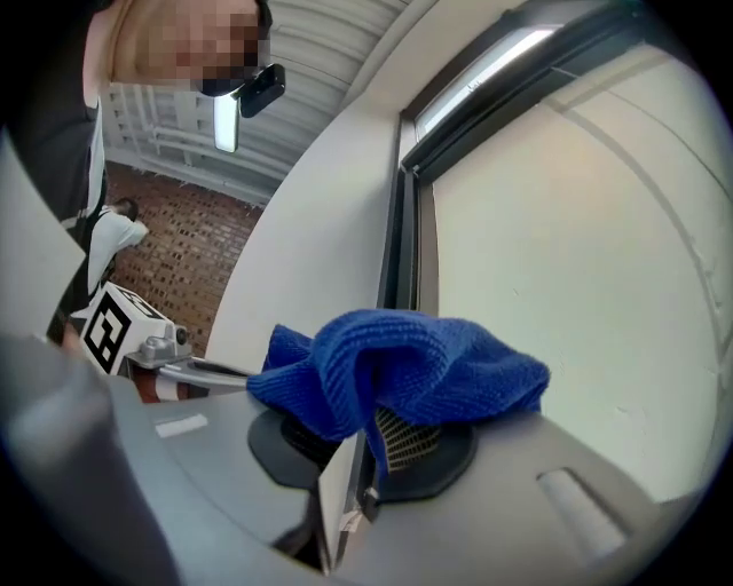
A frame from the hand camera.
Of the spot at (363, 442) and the spot at (371, 298), which has the smaller depth? Reply in plain English. -> Going with the spot at (363, 442).
Are the camera and the spot at (354, 354) separated by more than 4 centimeters? -> Yes
How much more remote from the camera is the spot at (402, 132) than the spot at (354, 446) (cm)? Round it. Reply in plain English. -> It's 40 centimeters deeper.
Judging from the image, how far is the spot at (354, 354) from the spot at (402, 132) (cm)? Round it. Reply in plain English. -> That's roughly 101 centimeters.
